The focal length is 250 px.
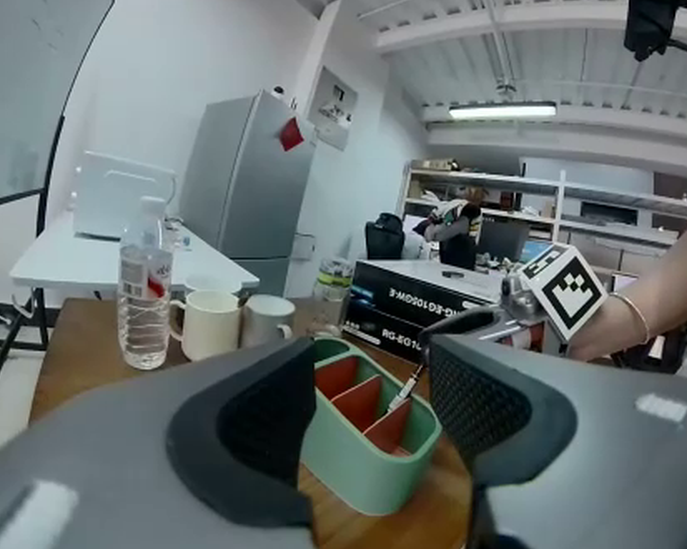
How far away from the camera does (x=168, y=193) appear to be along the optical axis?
0.746 m

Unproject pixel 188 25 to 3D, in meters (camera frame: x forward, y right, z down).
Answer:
(0.998, -1.067, -1.518)

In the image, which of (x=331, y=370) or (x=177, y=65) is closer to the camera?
(x=331, y=370)

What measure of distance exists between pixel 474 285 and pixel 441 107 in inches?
142.89

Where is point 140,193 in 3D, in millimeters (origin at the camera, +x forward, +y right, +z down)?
(682, -671, -230)

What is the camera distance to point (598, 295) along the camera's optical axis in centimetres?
17.8

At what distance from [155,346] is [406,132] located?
11.414 feet

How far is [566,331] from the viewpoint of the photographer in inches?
7.36

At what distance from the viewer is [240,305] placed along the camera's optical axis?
0.376m

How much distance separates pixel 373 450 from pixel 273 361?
0.551ft

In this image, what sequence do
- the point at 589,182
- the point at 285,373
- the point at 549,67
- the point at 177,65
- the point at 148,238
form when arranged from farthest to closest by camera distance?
the point at 589,182 > the point at 549,67 > the point at 177,65 > the point at 148,238 > the point at 285,373

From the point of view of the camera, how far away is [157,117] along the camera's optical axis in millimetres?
1151

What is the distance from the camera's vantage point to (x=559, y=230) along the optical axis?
2.390 metres

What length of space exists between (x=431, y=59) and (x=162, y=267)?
10.456 ft

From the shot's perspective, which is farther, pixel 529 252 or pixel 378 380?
pixel 529 252

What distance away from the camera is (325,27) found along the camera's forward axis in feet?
5.112

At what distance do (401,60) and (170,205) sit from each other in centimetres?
283.1

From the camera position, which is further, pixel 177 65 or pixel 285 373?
pixel 177 65

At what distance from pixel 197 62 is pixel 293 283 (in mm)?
1804

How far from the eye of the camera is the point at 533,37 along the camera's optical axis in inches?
49.72

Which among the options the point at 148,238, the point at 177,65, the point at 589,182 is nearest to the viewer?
the point at 148,238

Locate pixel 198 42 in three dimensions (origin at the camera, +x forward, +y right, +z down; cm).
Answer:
(109.4, -100.6, -144.1)

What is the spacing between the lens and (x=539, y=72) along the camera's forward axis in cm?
166.0
